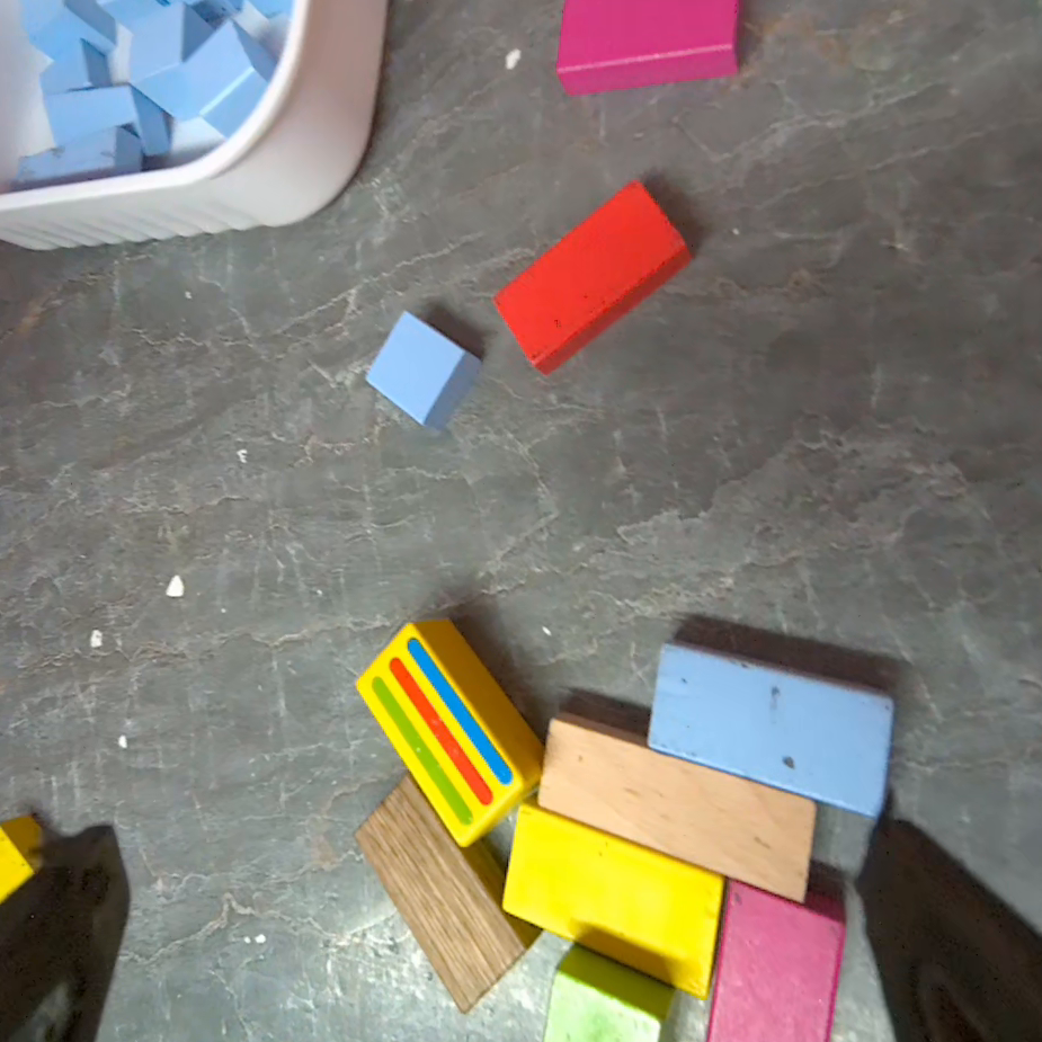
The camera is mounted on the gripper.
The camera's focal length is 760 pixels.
If the frame were rotated by one half-turn, where would the plain wooden block at column 442, row 879 sit relative to the yellow block at column 599, row 889, left or right?
1. right
2. left
1. right
A gripper sweeps horizontally across the image from the left edge to the right edge. Which does it pass first, the plain wooden block at column 442, row 879 or the yellow block at column 599, row 889?
1. the yellow block
2. the plain wooden block
2. the plain wooden block
Does the blue block at column 786, row 729 appear somewhere other than left of the photo's centre?
1. no
2. yes
2. yes
